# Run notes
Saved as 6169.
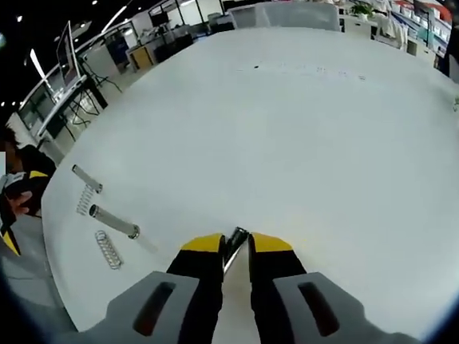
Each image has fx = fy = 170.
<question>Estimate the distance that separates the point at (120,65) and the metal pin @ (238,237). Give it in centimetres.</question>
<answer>577.7</answer>
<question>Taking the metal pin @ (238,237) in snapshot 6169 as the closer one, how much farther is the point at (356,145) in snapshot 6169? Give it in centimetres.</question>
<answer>2.1</answer>
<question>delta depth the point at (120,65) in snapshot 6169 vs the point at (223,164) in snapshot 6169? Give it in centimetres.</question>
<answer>340.1</answer>
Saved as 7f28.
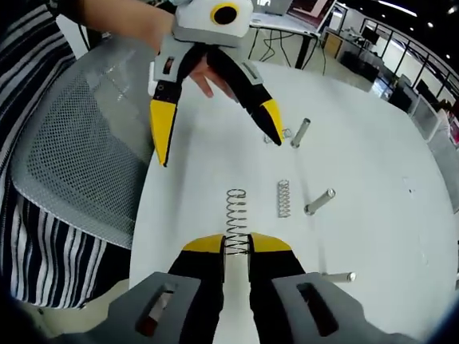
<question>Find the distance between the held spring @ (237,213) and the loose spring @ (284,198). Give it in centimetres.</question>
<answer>6.8</answer>
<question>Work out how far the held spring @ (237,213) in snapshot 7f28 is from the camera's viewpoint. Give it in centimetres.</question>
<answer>20.5</answer>
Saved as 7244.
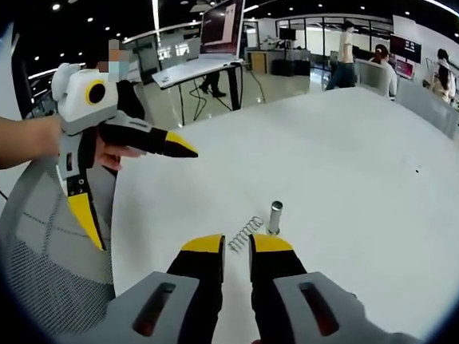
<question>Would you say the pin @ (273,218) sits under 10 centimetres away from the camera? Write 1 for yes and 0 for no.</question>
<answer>0</answer>
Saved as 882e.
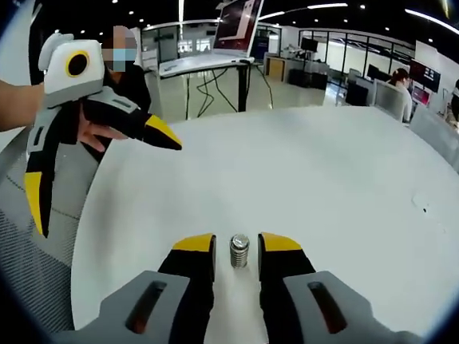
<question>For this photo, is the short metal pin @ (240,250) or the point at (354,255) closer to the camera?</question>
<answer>short metal pin @ (240,250)</answer>
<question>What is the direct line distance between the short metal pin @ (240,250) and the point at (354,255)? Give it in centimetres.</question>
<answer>15.0</answer>
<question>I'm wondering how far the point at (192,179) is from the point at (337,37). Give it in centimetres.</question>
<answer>580.3</answer>
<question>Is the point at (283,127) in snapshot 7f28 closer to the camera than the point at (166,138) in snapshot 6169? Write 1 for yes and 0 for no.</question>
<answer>0</answer>
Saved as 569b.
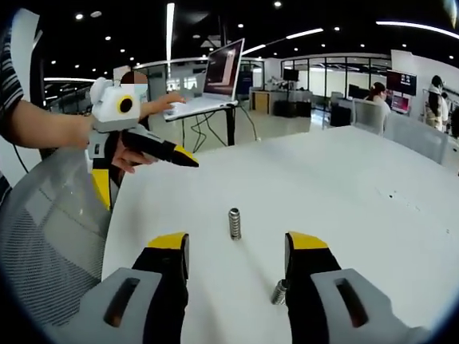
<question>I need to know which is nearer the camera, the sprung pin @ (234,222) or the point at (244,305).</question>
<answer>point at (244,305)</answer>
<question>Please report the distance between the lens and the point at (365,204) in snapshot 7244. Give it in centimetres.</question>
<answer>19.4</answer>
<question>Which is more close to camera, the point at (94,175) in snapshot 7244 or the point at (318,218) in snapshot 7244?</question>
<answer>point at (318,218) in snapshot 7244</answer>
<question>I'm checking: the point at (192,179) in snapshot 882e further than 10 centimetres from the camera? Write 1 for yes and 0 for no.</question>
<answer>1</answer>
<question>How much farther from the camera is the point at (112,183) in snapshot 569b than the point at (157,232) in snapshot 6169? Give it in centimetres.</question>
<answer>22.2</answer>
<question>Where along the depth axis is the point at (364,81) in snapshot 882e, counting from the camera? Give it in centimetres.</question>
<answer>260.7</answer>
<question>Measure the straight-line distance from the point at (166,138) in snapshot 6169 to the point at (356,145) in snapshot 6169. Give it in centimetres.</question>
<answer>24.6</answer>
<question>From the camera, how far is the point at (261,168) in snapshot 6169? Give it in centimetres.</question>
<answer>16.2</answer>
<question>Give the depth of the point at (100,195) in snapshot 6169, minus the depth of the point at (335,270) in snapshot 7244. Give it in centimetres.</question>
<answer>5.9</answer>
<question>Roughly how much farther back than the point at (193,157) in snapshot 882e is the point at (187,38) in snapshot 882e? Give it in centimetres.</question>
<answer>335.1</answer>
